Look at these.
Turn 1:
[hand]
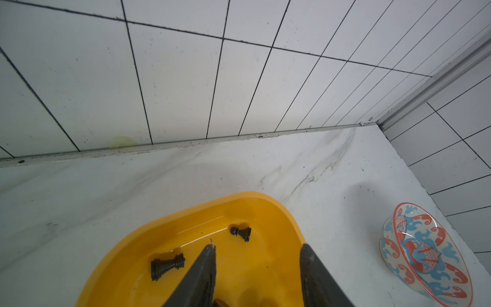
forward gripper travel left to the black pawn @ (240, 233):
7.6 cm.
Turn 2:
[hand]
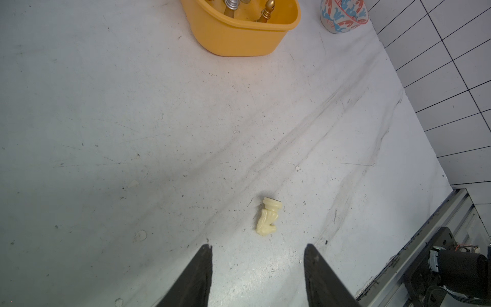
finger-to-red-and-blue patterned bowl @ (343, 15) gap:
43.9 cm.
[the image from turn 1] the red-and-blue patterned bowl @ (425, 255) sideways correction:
26.1 cm to the right.
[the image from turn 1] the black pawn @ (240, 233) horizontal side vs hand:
Left.
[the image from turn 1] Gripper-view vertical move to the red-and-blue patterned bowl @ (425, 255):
Down.
